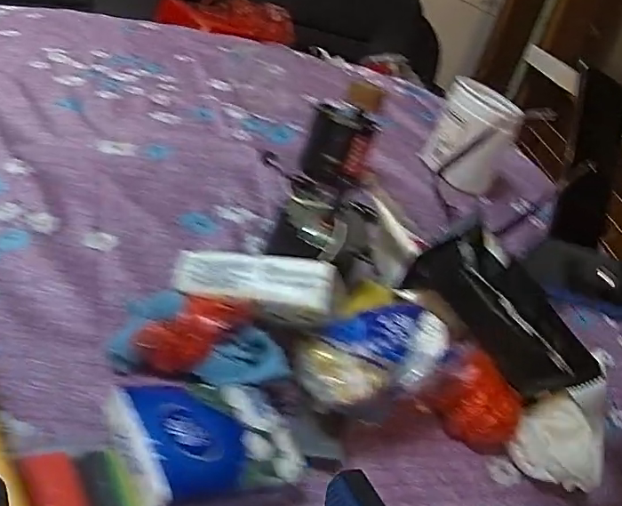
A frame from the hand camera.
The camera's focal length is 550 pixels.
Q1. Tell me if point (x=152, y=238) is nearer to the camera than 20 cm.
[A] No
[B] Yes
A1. A

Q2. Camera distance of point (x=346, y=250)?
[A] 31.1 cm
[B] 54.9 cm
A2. A

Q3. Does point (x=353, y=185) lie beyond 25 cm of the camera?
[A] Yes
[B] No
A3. A

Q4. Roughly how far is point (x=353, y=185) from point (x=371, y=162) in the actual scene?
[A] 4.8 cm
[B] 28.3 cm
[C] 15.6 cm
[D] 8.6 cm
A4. D

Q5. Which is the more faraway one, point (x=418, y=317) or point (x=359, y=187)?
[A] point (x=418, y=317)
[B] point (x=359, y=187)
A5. B

